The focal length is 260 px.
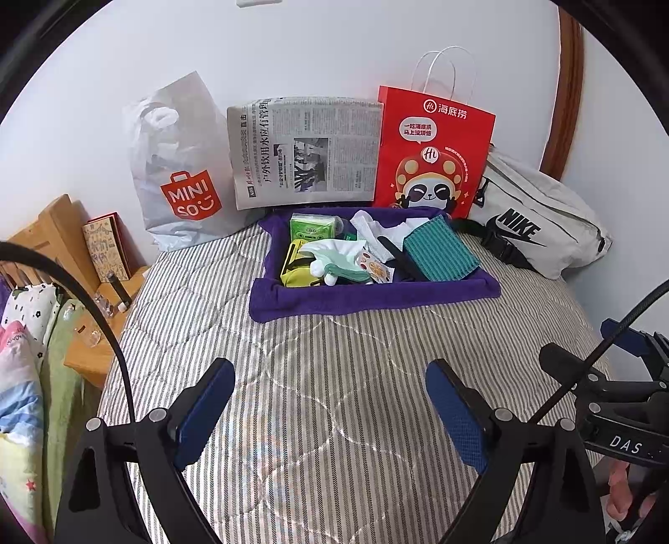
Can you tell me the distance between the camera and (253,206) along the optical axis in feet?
1.303

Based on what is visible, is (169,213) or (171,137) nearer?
(171,137)

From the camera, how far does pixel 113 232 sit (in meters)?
0.532

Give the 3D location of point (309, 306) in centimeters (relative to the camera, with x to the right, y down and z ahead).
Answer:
(-2.8, 2.2, 33.8)

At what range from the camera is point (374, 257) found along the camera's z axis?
1.313ft

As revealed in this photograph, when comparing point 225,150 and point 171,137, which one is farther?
point 225,150

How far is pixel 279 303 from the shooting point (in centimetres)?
32.3

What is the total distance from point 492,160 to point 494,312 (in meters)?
0.315

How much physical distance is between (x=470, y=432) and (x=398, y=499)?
20.1cm

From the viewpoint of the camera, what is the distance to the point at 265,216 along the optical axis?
0.449 meters

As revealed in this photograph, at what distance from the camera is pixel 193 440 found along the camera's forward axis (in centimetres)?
6.7

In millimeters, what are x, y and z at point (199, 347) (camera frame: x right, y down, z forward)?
(-172, 76, 300)

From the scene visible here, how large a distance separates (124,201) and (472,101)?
90.8 cm

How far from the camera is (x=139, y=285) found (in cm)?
60.8

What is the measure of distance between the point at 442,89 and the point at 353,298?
0.479 metres

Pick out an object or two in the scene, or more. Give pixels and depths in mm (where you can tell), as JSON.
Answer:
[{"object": "white Nike bag", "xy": [539, 216], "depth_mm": 384}, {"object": "purple cloth tray", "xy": [367, 298], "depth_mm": 341}, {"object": "wooden bedside shelf", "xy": [86, 357]}, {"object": "white Miniso bag", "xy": [179, 167], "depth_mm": 299}, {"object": "pale green plush", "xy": [338, 257]}, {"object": "striped quilt", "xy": [334, 376], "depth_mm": 285}]

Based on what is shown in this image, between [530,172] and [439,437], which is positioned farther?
[530,172]

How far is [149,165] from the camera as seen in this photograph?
0.930ft
